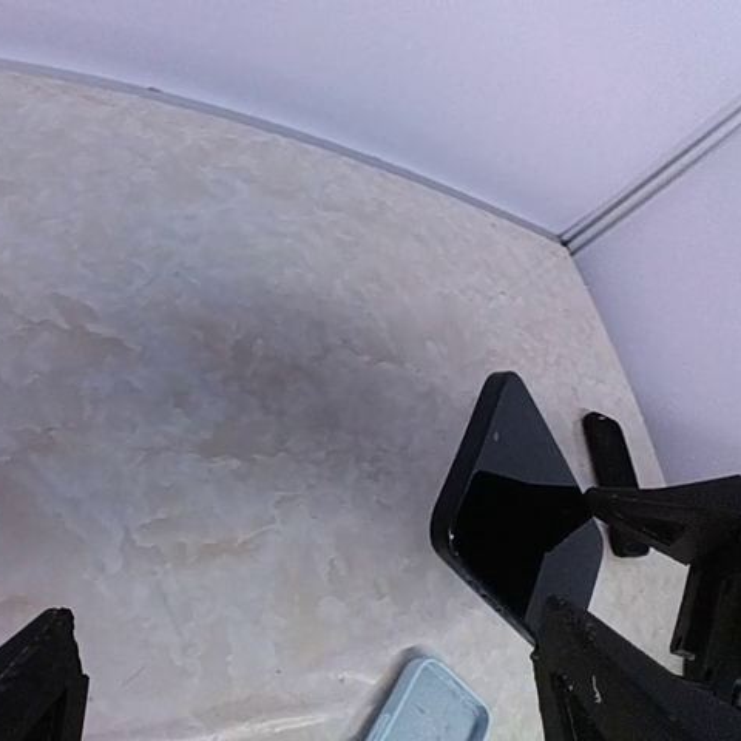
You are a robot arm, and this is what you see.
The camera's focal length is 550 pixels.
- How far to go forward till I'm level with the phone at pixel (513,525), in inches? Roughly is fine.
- Approximately 3 in
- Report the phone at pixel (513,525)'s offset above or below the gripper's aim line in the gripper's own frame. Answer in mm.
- Down: 42 mm
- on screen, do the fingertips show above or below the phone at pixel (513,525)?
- Below
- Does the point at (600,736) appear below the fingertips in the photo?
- Yes
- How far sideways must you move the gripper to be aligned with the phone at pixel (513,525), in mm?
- Right: 75 mm
